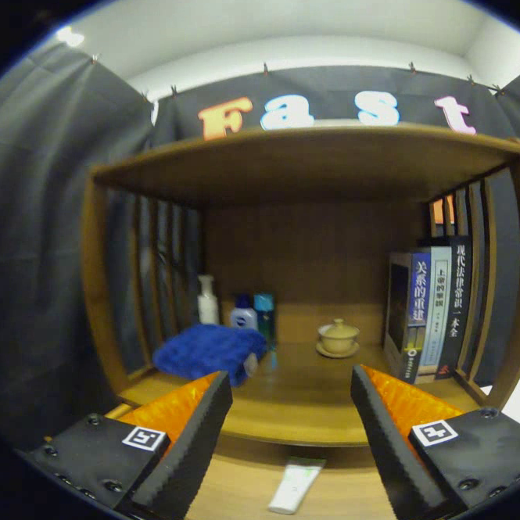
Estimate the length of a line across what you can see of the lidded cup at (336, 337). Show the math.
True size ≈ 8.2 cm
Opposite edges: (319, 337), (358, 339)
Size in pixels = √((358 − 319)² + (339 − 337)²) = 39 px
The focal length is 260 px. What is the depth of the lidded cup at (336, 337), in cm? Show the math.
Depth = focal length × true size / size in pixels = 260 × 8.2 / 39 = 54.7 cm
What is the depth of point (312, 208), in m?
0.593
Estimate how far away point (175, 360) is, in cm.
40.9
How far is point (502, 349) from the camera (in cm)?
77.9
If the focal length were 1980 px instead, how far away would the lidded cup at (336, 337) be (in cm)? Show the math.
Depth = focal length × true size / size in pixels = 1980 × 8.2 / 39 = 416.3 cm
